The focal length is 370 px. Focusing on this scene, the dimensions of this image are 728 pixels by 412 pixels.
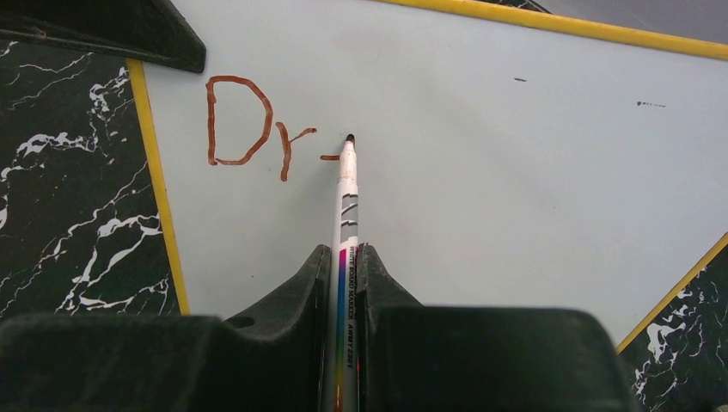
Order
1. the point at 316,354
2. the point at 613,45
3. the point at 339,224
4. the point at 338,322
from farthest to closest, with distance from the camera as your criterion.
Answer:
the point at 613,45 → the point at 339,224 → the point at 338,322 → the point at 316,354

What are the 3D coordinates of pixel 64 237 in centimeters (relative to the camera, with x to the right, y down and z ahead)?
(-26.4, 2.8, 32.4)

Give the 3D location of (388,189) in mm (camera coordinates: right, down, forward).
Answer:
(14, -9, 209)

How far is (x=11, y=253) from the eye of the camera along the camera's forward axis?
31.5 centimetres

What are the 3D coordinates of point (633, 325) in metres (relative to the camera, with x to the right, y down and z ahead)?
(0.213, 0.095, 0.290)

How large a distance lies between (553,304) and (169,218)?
0.268 m

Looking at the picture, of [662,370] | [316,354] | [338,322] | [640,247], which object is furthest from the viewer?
[662,370]

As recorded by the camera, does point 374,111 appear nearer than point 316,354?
No

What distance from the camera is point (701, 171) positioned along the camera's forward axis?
20.7cm

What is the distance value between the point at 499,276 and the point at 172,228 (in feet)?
0.698

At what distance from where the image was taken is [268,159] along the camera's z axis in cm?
19.8

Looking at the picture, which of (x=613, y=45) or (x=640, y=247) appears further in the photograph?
(x=640, y=247)

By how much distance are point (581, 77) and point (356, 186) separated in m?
0.119

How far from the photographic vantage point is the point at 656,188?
21.3 centimetres

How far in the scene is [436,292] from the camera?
0.260m

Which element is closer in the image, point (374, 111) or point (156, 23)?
point (156, 23)

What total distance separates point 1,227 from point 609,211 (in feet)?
1.546

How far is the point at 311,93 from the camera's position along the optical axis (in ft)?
0.581

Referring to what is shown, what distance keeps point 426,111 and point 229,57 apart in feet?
0.311

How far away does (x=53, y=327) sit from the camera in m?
0.032

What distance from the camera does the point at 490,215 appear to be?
221mm

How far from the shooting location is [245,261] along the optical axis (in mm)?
239

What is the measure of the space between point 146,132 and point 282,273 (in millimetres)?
115
